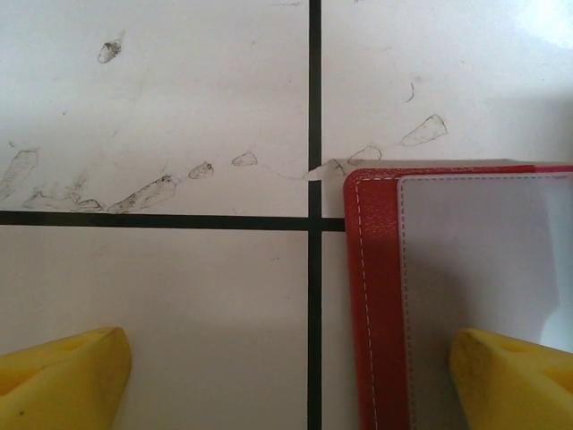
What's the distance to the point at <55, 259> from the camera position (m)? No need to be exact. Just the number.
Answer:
0.10
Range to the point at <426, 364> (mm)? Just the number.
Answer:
97
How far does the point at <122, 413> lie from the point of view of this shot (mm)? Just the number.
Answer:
93
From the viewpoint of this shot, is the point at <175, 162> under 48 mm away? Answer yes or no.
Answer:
No
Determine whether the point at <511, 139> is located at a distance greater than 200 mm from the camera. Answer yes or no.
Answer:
No
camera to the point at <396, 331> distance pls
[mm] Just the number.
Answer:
97
